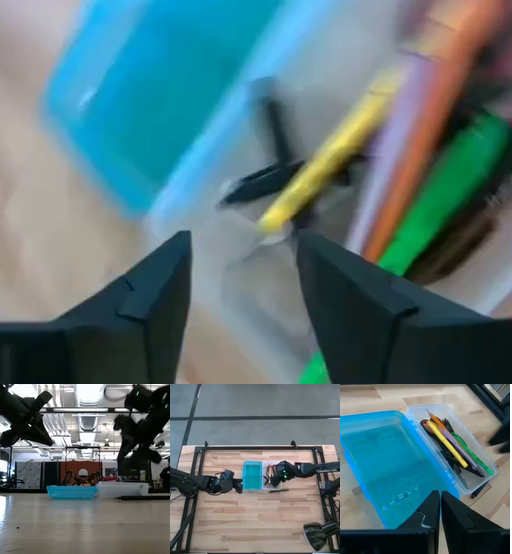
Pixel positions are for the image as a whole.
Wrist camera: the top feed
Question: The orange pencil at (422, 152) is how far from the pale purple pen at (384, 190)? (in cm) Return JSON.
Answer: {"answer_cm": 1.8}

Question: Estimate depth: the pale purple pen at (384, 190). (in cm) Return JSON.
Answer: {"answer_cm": 13.5}

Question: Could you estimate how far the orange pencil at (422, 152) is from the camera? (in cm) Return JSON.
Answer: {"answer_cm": 13.1}

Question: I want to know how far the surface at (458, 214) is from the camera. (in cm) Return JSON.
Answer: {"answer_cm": 13.6}

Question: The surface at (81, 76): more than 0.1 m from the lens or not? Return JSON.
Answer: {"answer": true}

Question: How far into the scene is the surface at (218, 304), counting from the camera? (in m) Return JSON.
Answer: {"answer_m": 0.201}

